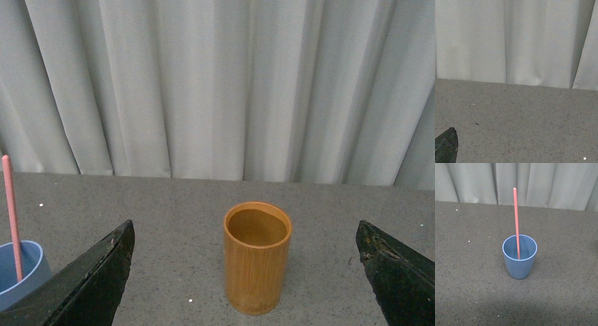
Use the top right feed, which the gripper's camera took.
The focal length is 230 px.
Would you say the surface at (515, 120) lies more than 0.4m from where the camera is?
yep
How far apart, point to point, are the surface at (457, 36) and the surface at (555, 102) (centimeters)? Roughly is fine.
31cm
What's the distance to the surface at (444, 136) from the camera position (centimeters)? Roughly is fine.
9cm
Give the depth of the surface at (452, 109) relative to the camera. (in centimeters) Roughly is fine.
56cm
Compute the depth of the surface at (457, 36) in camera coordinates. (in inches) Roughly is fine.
24in
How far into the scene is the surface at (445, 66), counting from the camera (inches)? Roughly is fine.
26in
